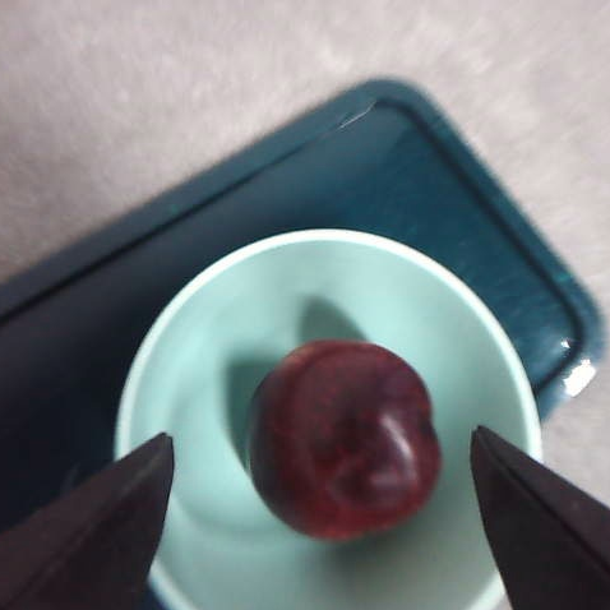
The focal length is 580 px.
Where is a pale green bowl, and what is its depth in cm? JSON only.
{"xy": [227, 320], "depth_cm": 20.2}
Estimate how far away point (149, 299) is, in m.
0.21
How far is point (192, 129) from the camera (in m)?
0.24
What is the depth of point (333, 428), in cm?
15.9
